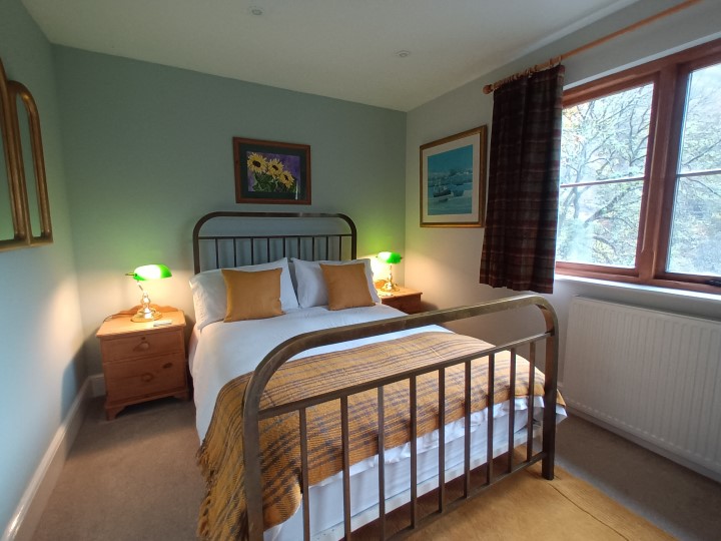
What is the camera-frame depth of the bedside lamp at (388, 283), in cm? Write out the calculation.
Opposite edges: (388, 251), (388, 292)
Actual span across the line of sight ≈ 40.1 cm
Span in the image = 292 - 251 = 41 px
Focal length ≈ 340 px
Depth = focal length · actual span / span in the image = 340 · 40.1 / 41 = 332.5 cm
